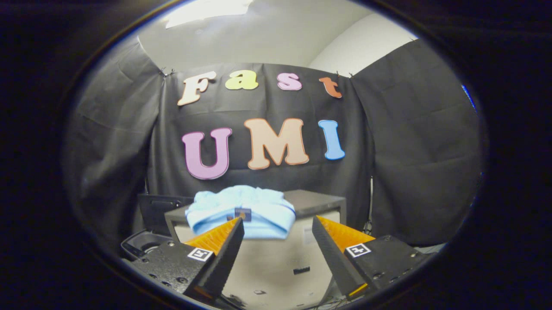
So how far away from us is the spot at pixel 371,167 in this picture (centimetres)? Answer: Around 76.6 cm
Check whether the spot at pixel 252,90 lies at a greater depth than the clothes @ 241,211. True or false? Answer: True
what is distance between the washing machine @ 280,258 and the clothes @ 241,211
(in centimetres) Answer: Around 13.4 cm
